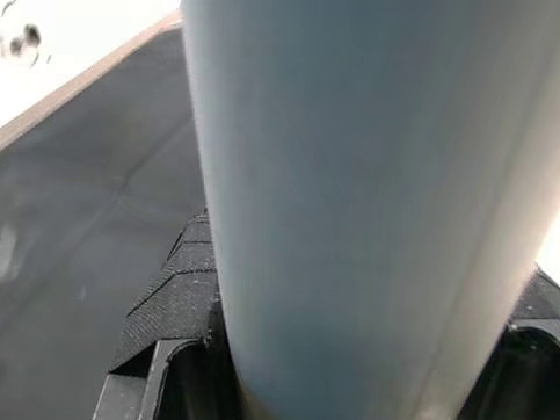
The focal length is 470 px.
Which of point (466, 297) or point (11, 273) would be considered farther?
point (11, 273)

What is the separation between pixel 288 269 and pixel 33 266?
1.223 ft

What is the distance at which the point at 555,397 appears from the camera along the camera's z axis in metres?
0.063

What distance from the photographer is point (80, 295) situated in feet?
1.153

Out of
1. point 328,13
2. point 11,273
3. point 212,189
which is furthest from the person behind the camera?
point 11,273

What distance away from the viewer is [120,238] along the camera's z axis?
15.51 inches

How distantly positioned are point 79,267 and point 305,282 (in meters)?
0.355

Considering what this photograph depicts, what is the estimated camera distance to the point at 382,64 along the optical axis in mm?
39

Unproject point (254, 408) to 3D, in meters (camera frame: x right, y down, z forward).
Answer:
(-0.004, 0.027, 0.067)

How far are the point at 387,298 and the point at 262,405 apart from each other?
0.94 inches

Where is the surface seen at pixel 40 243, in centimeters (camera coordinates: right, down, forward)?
(-19.9, 2.7, 39.0)

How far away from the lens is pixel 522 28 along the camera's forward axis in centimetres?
3.7

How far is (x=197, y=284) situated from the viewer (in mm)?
69

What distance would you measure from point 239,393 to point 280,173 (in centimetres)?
3.6

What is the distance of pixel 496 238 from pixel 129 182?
17.08 inches

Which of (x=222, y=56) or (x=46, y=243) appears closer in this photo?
(x=222, y=56)

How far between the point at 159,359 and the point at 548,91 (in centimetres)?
5.2

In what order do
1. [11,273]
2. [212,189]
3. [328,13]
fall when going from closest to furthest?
1. [328,13]
2. [212,189]
3. [11,273]

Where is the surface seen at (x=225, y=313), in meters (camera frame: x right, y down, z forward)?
(-0.007, 0.013, 0.062)

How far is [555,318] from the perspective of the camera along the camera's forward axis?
0.213 feet

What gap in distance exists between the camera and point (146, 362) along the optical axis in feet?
0.202

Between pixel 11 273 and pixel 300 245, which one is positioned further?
pixel 11 273

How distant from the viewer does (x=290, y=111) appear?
43mm
